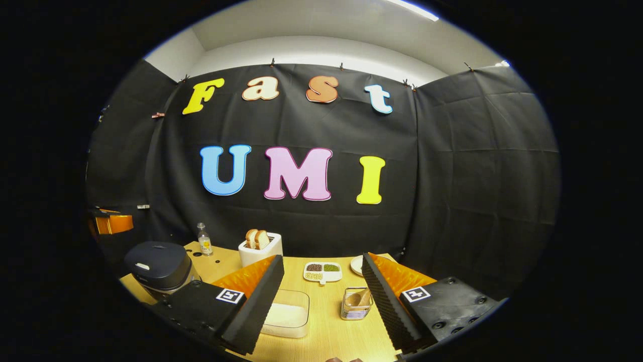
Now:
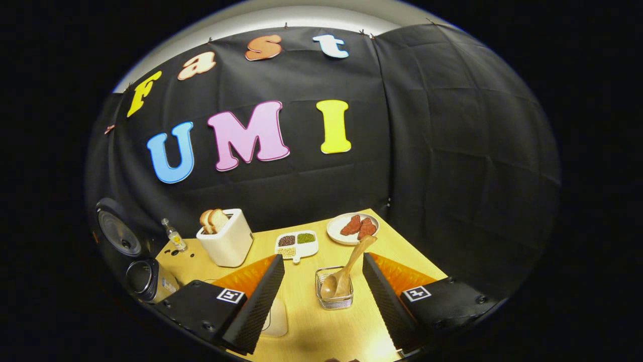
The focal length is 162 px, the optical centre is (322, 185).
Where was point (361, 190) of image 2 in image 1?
[382, 238]
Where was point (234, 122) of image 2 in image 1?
[289, 160]
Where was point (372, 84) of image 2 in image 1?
[408, 142]
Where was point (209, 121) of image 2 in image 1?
[267, 152]
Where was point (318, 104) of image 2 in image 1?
[361, 159]
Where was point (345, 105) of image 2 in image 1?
[383, 163]
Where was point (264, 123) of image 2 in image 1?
[315, 167]
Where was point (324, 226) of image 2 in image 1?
[348, 261]
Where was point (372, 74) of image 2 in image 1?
[410, 132]
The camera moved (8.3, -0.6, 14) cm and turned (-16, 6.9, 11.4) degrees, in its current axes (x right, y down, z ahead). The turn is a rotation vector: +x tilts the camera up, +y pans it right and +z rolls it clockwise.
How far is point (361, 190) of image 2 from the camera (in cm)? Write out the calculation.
Match in image 1: (382, 238)
Lens distortion: too large to triangulate
Depth: about 93.0 cm
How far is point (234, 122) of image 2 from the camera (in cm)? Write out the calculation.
Match in image 1: (289, 160)
Lens distortion: too large to triangulate
Depth: about 62.6 cm
